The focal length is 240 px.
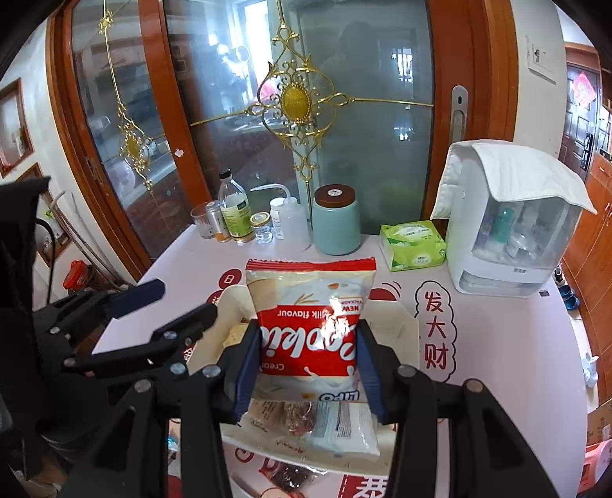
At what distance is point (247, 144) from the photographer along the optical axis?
555 mm

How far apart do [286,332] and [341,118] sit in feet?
1.594

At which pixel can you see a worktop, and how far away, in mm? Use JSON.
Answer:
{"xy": [503, 326], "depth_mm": 336}

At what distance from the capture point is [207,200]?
26.74 inches

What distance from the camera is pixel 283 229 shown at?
0.571 meters

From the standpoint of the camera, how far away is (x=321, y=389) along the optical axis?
10.4cm

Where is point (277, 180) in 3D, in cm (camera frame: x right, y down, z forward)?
(-7.4, -18.0, 60.7)

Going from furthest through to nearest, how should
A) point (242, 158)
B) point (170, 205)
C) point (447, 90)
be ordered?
point (170, 205) → point (242, 158) → point (447, 90)

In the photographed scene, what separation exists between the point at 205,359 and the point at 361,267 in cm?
32.4

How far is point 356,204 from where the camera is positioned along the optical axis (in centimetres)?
49.5

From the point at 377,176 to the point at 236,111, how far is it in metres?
0.377

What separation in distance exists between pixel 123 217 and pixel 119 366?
1.229 metres

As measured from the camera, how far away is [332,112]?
17.99 inches

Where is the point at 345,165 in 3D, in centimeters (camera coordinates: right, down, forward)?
(9.2, -19.7, 53.6)

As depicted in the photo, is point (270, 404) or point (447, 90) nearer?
point (270, 404)

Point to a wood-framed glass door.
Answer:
(346,150)

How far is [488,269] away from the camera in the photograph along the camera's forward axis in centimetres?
33.7

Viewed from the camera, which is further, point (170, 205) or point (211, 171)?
point (170, 205)

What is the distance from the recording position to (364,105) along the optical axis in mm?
429
